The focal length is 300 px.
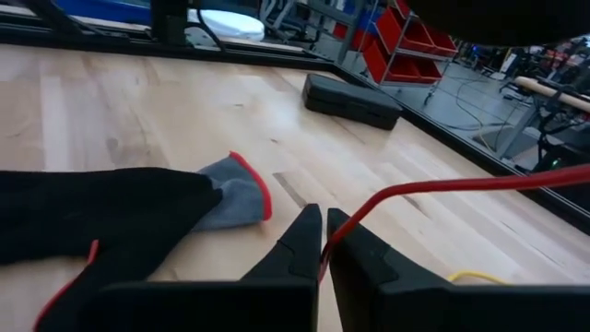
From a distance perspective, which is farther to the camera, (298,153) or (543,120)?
(543,120)

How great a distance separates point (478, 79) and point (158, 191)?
5860 mm

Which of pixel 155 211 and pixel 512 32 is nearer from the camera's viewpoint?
pixel 512 32

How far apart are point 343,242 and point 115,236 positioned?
164 mm

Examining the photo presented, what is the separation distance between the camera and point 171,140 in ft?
0.998

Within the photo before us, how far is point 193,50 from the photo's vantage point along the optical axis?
509mm

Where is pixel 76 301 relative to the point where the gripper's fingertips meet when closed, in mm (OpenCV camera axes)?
(-121, 48, 39)

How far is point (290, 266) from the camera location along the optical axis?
2.50 inches

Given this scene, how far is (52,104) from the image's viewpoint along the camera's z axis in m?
0.300

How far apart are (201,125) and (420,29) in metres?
3.334

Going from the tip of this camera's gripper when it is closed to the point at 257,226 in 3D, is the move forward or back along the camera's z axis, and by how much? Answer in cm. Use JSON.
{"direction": "forward", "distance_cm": 13.0}

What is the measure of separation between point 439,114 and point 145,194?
3.928 m

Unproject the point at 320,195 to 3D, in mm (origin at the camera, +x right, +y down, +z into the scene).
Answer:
(23, 28, 296)

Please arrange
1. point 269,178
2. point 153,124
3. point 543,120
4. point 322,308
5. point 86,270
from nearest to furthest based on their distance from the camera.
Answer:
point 86,270 < point 322,308 < point 269,178 < point 153,124 < point 543,120

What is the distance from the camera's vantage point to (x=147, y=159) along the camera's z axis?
0.271 m

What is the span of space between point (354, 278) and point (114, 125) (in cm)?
30.8

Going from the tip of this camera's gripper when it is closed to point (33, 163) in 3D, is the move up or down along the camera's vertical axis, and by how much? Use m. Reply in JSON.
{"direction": "up", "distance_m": 0.022}

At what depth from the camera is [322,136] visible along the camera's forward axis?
40.6 cm

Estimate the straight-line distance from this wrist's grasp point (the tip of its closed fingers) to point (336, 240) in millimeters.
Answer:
23

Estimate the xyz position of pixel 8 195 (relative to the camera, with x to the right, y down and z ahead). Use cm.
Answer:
(-18.0, 1.7, 18.5)

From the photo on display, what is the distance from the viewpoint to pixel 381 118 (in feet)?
1.598

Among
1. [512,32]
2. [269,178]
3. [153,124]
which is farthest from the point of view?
[153,124]

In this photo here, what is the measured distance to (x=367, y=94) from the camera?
1.654 feet

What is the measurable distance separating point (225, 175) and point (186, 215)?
2.08 inches

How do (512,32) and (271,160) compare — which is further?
(271,160)

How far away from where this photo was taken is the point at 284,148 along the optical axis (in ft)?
1.158

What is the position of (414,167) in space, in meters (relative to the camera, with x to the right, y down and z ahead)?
(0.162, -0.001, 0.410)
